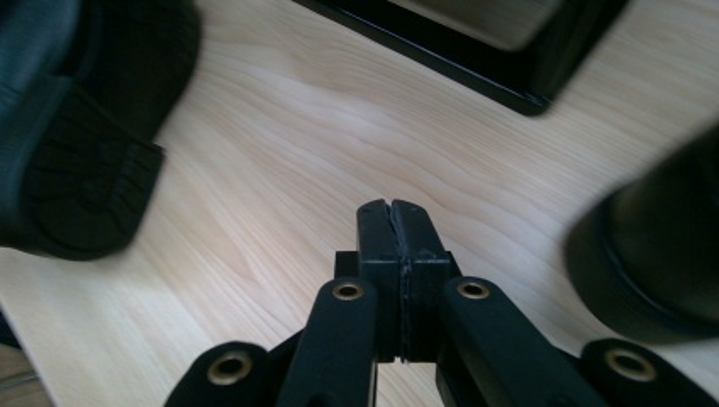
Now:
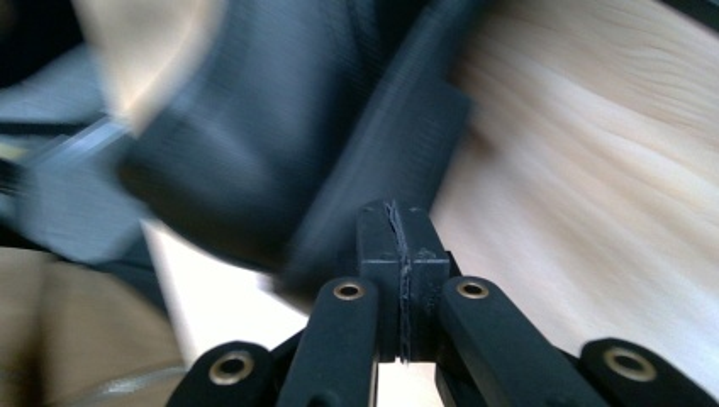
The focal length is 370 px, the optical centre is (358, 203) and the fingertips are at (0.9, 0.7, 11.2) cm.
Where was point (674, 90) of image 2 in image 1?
[347, 72]
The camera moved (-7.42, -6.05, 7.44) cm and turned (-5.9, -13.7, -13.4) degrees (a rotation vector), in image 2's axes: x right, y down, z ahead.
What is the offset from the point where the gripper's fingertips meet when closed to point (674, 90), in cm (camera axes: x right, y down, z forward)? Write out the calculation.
In image 1: (347, 72)
Lens distortion: small
With the camera's turn undone = (347, 72) rotated by (5.9, 13.7, 13.4) degrees = (476, 34)
Shift in x = 476 - 674 = -198 px
Pixels from centre = 476 - 358 = 118 px
Depth = (focal length × move right - pixels from centre × move ahead) / shift = (370 × (-7.42) - 118 × 7.44) / (-198) = (-2745.4 - 877.92) / (-198) = -3623.32 / (-198) = 18.3 cm
Right of the camera ≈ 15.8 cm
Down from the camera ≈ -5.6 cm
Offset = (right, down, depth) - fingertips = (15.8, -5.6, 18.3) - (0.9, 0.7, 11.2) = (14.9, -6.3, 7.1) cm
Between the fingers? no
